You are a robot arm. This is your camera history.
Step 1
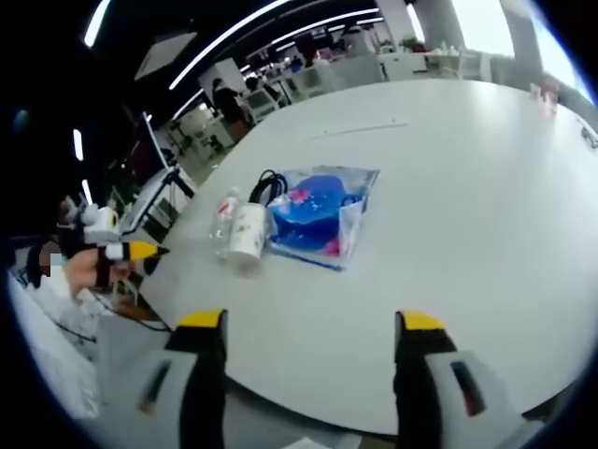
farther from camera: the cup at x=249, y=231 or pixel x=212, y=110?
My answer is pixel x=212, y=110.
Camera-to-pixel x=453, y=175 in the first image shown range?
0.249 m or so.
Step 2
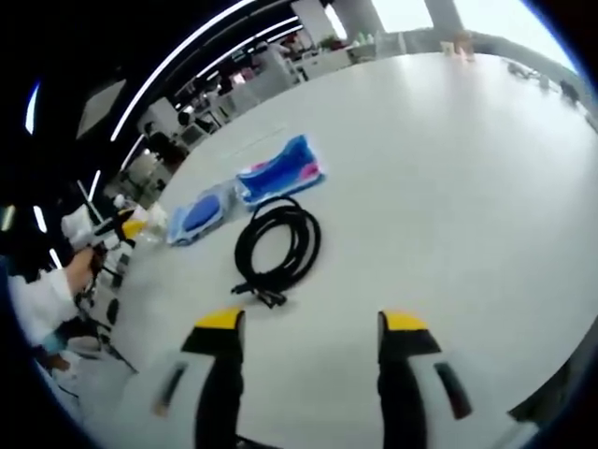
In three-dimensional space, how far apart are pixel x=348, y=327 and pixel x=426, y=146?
Just about 0.234 m.
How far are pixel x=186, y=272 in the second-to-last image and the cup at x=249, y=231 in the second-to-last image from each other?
Just about 0.233 m.
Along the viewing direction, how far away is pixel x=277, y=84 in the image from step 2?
Looks like 1.040 m.
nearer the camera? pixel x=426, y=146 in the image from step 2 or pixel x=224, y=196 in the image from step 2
Pixel x=426, y=146 in the image from step 2 is in front.
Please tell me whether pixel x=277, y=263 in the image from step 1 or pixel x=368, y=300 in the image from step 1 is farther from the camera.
Pixel x=277, y=263 in the image from step 1 lies farther out.
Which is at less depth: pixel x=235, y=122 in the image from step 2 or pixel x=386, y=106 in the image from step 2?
Pixel x=386, y=106 in the image from step 2 is nearer the lens.
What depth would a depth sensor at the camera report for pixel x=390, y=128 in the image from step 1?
0.411 m, roughly.
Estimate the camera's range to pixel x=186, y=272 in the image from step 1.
About 0.377 m.
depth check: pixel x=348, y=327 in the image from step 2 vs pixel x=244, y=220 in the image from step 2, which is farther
Pixel x=244, y=220 in the image from step 2, I'd say.
